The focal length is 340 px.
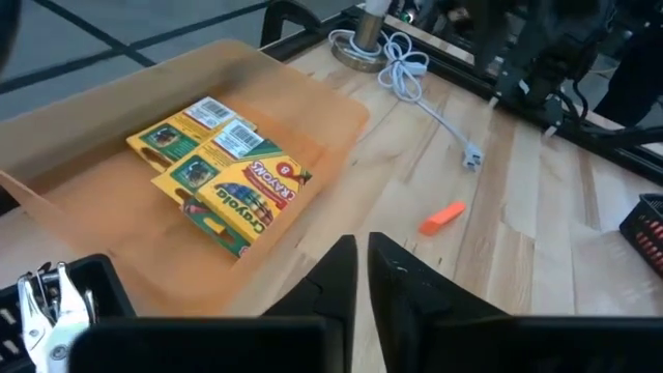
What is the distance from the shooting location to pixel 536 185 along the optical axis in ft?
1.491

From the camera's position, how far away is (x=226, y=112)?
370 mm

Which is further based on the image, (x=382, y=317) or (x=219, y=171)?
(x=219, y=171)

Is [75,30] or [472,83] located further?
[75,30]

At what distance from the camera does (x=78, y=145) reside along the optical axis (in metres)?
0.272

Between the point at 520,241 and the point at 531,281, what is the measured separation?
0.050 m

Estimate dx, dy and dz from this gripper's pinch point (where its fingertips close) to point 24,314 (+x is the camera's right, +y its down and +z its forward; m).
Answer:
(-0.157, 0.040, 0.049)

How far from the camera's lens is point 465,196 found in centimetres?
40.0

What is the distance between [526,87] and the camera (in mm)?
569

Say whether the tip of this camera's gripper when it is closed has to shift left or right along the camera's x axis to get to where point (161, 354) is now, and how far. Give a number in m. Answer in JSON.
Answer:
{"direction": "left", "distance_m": 0.028}

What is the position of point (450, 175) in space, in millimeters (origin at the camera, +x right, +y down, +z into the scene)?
(145, -18, 419)

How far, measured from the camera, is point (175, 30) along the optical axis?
2.323 m

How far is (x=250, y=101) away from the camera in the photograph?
40.8cm

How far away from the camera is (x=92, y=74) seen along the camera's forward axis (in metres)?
1.803

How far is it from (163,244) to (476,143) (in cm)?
42.4

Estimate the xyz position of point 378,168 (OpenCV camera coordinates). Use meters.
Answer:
(0.053, -0.025, 0.394)

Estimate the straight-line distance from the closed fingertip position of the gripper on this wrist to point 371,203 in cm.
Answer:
24.4

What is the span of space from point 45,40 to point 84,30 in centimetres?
23.6

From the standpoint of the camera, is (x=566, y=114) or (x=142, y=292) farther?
(x=566, y=114)

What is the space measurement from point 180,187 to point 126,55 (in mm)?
2194

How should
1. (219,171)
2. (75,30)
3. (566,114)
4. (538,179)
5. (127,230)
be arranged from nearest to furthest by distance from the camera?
(127,230) → (219,171) → (538,179) → (566,114) → (75,30)

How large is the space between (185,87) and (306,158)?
0.146m

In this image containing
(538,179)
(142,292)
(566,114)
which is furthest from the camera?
(566,114)

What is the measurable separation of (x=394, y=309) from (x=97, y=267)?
186 millimetres

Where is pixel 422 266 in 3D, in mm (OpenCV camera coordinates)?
(21, 19, 81)

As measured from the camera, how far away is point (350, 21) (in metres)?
0.641

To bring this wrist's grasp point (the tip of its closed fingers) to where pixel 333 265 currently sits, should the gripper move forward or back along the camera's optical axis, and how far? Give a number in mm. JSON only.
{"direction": "back", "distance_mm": 29}
